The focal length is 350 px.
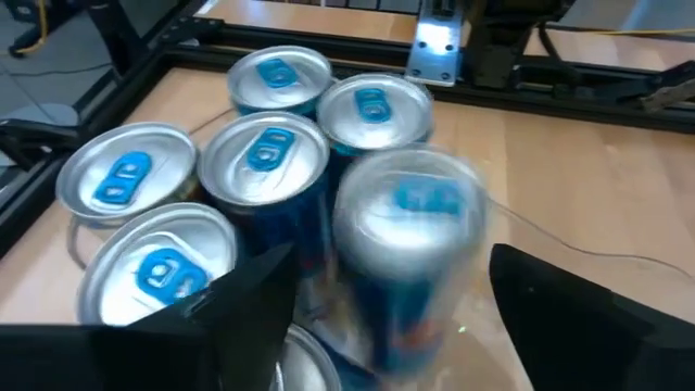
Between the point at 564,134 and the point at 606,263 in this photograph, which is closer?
the point at 606,263

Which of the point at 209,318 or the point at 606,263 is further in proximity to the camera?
the point at 606,263

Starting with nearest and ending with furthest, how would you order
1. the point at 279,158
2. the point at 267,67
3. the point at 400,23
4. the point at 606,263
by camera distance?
1. the point at 279,158
2. the point at 267,67
3. the point at 606,263
4. the point at 400,23

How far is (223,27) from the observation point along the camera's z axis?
0.39 meters

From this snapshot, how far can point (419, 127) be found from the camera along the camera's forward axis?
0.13 meters

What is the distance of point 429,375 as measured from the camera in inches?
8.04

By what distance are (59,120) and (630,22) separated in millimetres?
617

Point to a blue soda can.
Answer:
[407, 255]

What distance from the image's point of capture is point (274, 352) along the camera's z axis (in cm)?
8.7

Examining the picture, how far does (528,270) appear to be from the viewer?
0.08m

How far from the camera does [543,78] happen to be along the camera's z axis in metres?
0.35

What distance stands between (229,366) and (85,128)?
1.050ft

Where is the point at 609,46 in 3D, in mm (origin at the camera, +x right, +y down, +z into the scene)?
(286, -169, 384)

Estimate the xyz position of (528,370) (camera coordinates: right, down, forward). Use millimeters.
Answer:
(43, 41, 84)

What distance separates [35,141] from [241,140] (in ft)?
0.89

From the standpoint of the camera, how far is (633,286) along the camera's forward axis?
0.23m

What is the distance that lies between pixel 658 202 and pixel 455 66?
0.20m

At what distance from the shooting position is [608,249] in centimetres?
24.9
